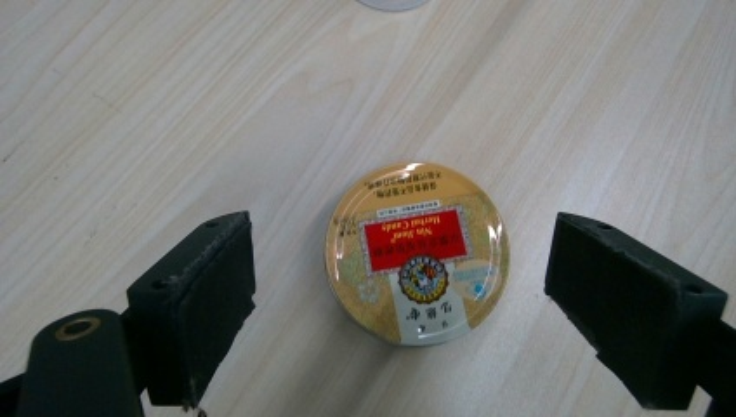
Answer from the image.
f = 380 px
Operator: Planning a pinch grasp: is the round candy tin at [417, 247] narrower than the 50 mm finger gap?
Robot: No
